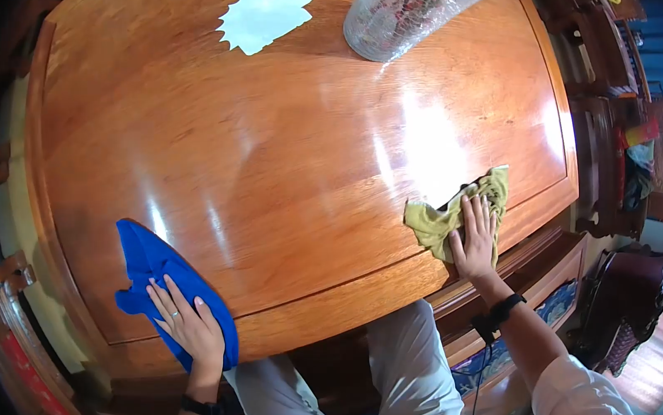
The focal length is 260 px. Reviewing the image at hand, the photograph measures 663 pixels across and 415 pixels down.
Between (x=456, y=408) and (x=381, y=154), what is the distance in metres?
0.522

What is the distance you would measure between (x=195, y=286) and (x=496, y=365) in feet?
3.067

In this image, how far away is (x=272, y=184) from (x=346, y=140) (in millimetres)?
128

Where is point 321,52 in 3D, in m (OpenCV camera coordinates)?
(-0.019, -0.241, 0.346)

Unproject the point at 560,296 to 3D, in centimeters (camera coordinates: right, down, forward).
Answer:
(90.9, 35.9, 66.0)

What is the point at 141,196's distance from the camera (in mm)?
322

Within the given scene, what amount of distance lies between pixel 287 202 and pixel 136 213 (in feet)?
0.841

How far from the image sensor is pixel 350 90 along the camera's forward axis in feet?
1.194

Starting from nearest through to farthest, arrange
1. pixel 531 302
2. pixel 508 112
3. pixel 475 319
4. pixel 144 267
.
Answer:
pixel 144 267
pixel 475 319
pixel 508 112
pixel 531 302

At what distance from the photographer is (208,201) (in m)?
0.348

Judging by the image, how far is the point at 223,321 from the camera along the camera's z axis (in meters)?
0.362

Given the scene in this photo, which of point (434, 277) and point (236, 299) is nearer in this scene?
point (236, 299)

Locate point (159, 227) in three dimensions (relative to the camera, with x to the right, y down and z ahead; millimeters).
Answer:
(-270, 31, 333)

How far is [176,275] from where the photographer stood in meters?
0.339

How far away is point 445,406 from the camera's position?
35.3 centimetres

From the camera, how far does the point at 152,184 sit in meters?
0.323

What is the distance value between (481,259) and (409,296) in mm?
152

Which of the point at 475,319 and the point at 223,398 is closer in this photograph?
the point at 475,319

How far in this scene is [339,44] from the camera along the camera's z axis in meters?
0.349

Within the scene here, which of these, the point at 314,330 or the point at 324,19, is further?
the point at 314,330

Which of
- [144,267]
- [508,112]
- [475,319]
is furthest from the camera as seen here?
[508,112]

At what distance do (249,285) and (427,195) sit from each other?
12.97 inches

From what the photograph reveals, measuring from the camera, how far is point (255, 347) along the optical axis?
39.1cm
